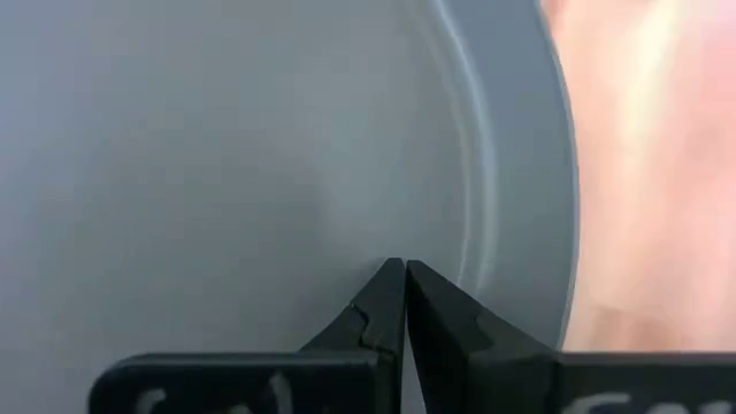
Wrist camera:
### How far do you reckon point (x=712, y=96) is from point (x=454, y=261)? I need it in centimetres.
12.6

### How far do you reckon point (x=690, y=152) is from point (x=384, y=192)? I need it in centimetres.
12.2

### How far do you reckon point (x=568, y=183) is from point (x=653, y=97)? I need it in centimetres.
6.0

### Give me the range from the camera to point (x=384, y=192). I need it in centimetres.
11.1

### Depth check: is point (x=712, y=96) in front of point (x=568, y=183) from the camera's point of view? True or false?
false

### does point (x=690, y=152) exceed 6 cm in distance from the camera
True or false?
true

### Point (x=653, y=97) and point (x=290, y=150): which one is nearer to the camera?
point (x=290, y=150)

